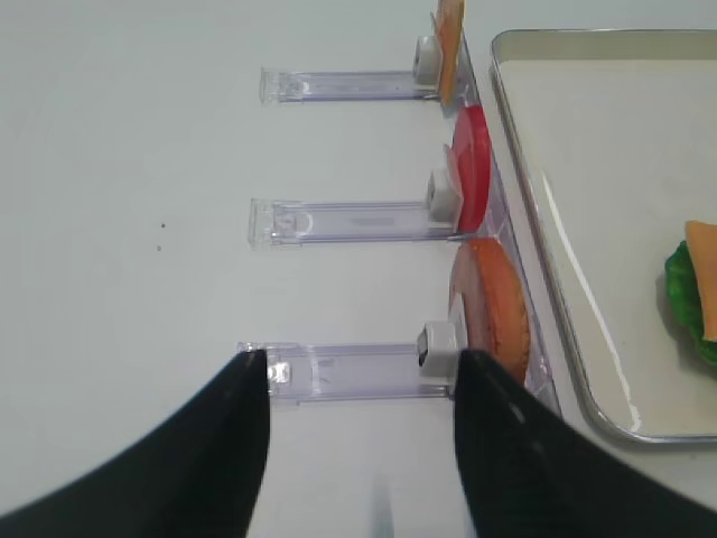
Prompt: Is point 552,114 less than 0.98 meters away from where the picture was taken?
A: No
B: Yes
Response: B

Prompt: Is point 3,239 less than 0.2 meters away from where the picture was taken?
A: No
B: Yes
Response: A

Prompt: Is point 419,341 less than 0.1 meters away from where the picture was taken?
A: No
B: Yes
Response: A

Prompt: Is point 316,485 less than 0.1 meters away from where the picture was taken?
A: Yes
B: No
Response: B

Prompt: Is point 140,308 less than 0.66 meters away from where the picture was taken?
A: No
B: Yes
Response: B

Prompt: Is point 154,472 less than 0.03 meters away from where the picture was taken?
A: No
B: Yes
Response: A

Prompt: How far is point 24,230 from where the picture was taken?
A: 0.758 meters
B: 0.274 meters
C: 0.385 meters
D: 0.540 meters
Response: C

